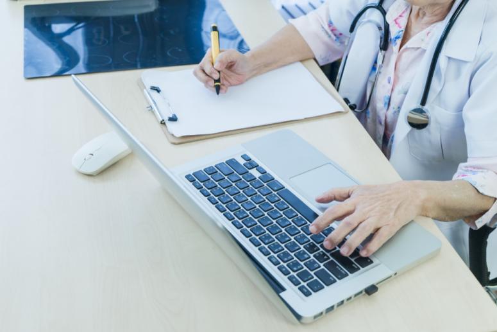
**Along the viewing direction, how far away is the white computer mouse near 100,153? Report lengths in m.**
It's about 1.33 meters away.

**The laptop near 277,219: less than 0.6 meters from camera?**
no

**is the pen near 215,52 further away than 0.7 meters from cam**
yes

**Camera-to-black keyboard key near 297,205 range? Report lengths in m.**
The camera is 1.26 meters from the black keyboard key near 297,205.

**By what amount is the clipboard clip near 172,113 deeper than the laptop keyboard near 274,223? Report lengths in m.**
0.22 meters.

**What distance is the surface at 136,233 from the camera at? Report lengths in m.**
It's 1.24 meters away.

